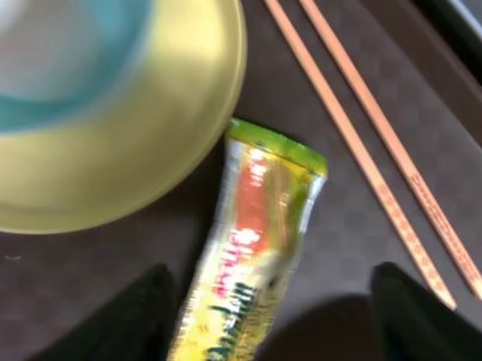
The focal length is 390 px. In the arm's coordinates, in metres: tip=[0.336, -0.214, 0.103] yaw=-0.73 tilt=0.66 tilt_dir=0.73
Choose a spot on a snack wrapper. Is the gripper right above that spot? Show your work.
Snack wrapper: pixel (273, 179)
Spot straight below the gripper: (251, 254)
Error right in the image ≈ 0.011 m
Error up in the image ≈ 0.036 m
Image right, in the arm's axes = (cos(yaw), sin(yaw)) = (cos(-0.73), sin(-0.73)) = (0.745, -0.667)
Image up, in the arm's axes = (-sin(yaw), cos(yaw)) = (0.667, 0.745)
Move = error right · image right + error up · image up = 0.011 · (0.745, -0.667) + 0.036 · (0.667, 0.745) = (0.032, 0.019) m
Target = tip + move = (0.336, -0.214) + (0.032, 0.019) = (0.368, -0.195) m
Length of the move = √(0.032² + 0.019²) = 0.037 m
Lined up (within 0.02 m)? 0.037 ≥ 0.02, so no
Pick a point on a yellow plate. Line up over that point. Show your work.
Yellow plate: pixel (58, 180)
Spot straight below the gripper: (251, 254)
Error right in the image ≈ -0.098 m
Error up in the image ≈ 0.034 m
Image right, in the arm's axes = (cos(yaw), sin(yaw)) = (cos(-0.73), sin(-0.73)) = (0.745, -0.667)
Image up, in the arm's axes = (-sin(yaw), cos(yaw)) = (0.667, 0.745)
Move = error right · image right + error up · image up = -0.098 · (0.745, -0.667) + 0.034 · (0.667, 0.745) = (-0.050, 0.091) m
Target = tip + move = (0.336, -0.214) + (-0.050, 0.091) = (0.286, -0.123) m
Length of the move = √((-0.050)² + 0.091²) = 0.104 m
Lined up to begin with (within 0.02 m)? 0.104 ≥ 0.02, so no
